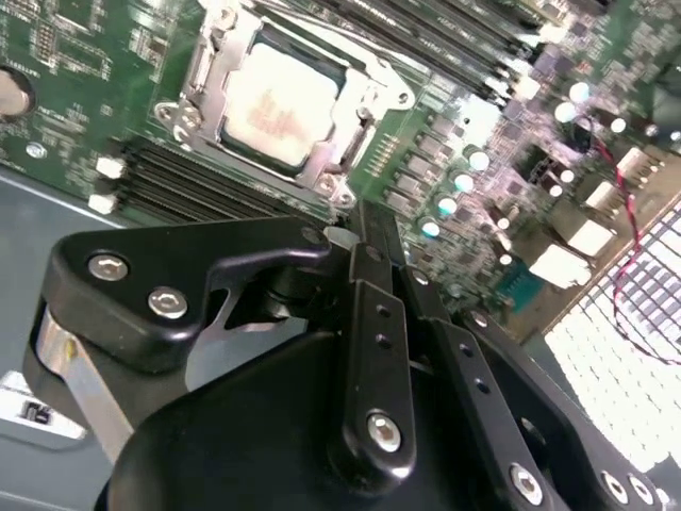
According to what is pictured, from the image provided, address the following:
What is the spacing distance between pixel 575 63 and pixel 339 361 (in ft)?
0.580

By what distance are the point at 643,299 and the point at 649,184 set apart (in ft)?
0.182

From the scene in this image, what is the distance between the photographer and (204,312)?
7.5cm

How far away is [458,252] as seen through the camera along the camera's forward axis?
0.230 meters

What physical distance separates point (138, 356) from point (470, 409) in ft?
0.188

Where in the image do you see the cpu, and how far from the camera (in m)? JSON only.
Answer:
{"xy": [279, 106], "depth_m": 0.184}

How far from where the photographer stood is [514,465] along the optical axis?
0.217 ft

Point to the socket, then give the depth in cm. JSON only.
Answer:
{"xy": [202, 76], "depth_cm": 18.0}

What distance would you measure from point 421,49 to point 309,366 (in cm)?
15.1

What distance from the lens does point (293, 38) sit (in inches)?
6.86

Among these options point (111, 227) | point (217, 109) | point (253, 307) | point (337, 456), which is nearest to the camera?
point (337, 456)

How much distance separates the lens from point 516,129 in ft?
0.640

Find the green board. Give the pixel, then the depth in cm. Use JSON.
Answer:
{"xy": [64, 64], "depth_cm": 18.4}

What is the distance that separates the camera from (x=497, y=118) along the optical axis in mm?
193

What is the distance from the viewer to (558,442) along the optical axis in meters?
0.087

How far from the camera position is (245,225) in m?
0.103

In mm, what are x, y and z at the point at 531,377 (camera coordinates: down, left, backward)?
(30, -46, -100)

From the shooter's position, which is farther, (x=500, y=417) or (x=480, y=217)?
(x=480, y=217)

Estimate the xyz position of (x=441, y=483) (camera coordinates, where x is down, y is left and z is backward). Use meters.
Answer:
(0.037, -0.016, -0.067)

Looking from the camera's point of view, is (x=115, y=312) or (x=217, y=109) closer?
(x=115, y=312)
